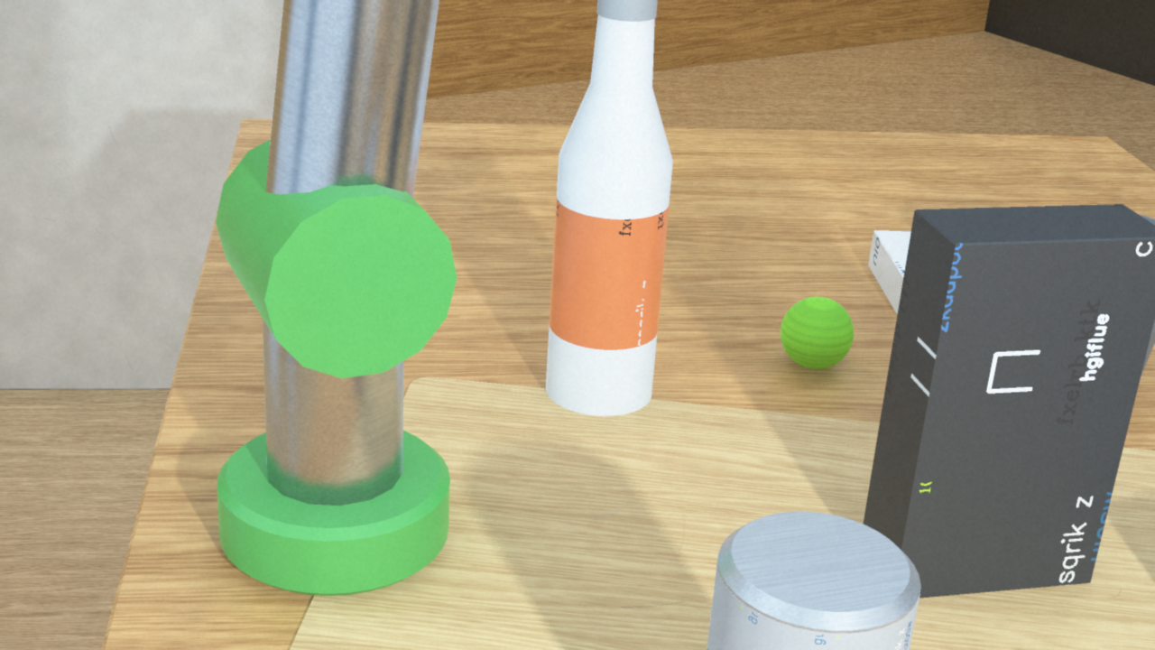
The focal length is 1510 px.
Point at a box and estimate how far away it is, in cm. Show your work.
Location: (1011, 392)
Edges: (980, 592), (1044, 205)
Size in pixels = √((1044 - 980)² + (592 - 205)²) = 392 px
Physical size ≈ 17.9 cm
Depth = focal length × physical size / size in pixels = 1510 × 17.9 / 392 = 69.0 cm
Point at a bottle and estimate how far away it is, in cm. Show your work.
Location: (611, 226)
Edges: (556, 203), (668, 210)
Size in pixels = √((668 - 556)² + (210 - 203)²) = 112 px
Physical size ≈ 5.9 cm
Depth = focal length × physical size / size in pixels = 1510 × 5.9 / 112 = 79.5 cm
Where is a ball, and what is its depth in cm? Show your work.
Location: (817, 332)
Edges: (780, 333), (853, 333)
Size in pixels = 853 - 780 = 73 px
Physical size ≈ 4.1 cm
Depth = focal length × physical size / size in pixels = 1510 × 4.1 / 73 = 84.8 cm
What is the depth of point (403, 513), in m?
0.661
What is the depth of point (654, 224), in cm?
78.9
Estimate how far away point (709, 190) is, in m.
1.170
